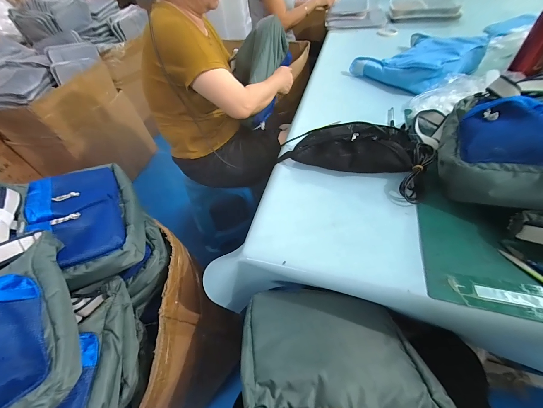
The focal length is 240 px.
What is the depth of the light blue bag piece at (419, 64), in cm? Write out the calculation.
Edges: (373, 80), (486, 35)
Real size ≈ 42.6 cm
Size in the image = √((486 − 373)² + (80 − 35)²) = 122 px
Depth = focal length × real size / size in the image = 240 × 42.6 / 122 = 83.8 cm
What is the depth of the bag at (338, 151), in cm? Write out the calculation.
Edges: (277, 158), (412, 169)
Real size ≈ 33.4 cm
Size in the image = √((412 − 277)² + (169 − 158)²) = 135 px
Depth = focal length × real size / size in the image = 240 × 33.4 / 135 = 59.4 cm
